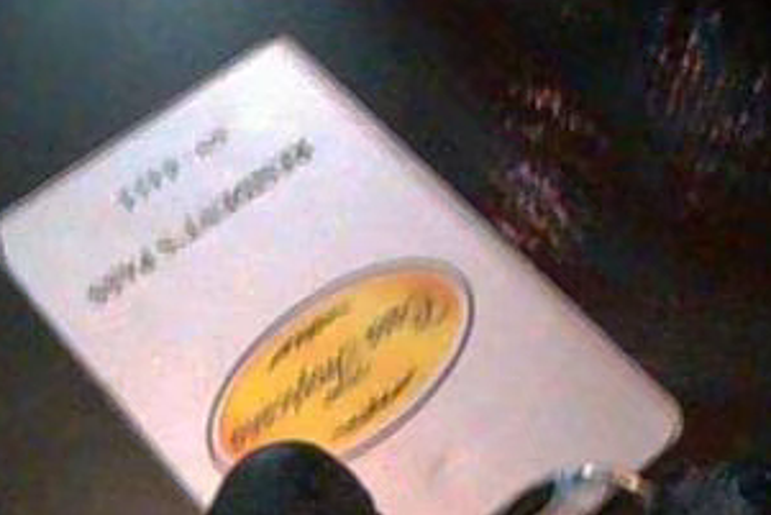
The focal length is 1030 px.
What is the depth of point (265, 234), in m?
0.15
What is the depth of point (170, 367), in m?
0.15
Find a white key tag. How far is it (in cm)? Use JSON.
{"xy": [313, 329], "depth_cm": 14.1}
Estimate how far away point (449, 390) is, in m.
0.12
